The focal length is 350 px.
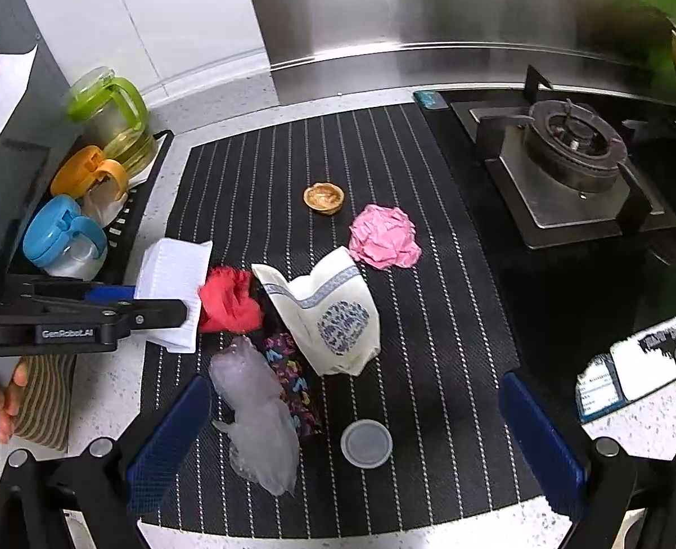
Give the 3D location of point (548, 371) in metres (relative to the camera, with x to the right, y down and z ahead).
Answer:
(0.148, 0.069, 0.206)

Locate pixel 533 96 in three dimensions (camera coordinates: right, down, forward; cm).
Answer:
(23.9, -22.2, 33.8)

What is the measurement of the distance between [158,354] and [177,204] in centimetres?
17.7

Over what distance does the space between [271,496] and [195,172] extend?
0.35m

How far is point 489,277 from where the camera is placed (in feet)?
0.84

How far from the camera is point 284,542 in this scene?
0.18 metres

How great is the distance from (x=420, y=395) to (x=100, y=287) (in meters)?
0.24

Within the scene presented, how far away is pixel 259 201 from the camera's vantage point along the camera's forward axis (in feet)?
1.10

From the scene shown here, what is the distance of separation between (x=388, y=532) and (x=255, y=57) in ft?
1.66

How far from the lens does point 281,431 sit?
0.594 feet

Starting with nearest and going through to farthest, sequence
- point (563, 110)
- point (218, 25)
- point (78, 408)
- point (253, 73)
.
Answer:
point (78, 408) → point (563, 110) → point (218, 25) → point (253, 73)

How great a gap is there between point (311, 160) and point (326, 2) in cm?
20.6

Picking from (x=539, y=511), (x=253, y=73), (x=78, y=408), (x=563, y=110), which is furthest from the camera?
(x=253, y=73)

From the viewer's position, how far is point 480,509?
172 millimetres

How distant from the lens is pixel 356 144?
0.36 meters

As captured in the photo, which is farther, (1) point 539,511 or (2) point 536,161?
(2) point 536,161

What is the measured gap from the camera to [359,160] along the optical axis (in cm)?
34.5

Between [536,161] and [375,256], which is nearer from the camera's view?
[375,256]

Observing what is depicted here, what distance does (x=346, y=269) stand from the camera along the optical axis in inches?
9.89

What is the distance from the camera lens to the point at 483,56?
0.37 m

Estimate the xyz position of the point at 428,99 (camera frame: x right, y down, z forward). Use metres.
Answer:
(0.111, -0.219, 0.382)

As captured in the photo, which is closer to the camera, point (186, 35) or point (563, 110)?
point (563, 110)

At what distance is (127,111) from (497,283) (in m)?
0.46
